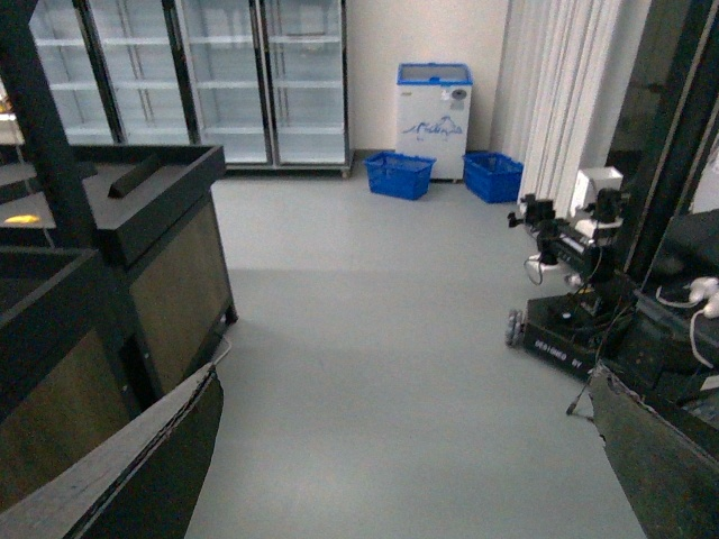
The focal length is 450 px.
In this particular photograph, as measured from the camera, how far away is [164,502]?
0.077m

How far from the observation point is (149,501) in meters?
0.073

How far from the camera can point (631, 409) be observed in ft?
0.279

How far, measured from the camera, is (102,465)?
6.9 centimetres

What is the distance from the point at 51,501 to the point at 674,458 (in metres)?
0.098

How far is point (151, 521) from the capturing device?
2.91 inches

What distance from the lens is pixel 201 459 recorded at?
0.294 ft

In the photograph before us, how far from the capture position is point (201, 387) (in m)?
0.089

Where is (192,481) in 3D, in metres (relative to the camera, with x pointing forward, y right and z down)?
(0.086, -0.032, 0.040)

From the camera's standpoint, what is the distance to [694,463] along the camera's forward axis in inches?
2.83

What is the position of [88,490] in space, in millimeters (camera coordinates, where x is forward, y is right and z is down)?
(64, -39, 31)

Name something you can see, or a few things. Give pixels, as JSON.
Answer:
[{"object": "small freezer", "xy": [433, 107]}]
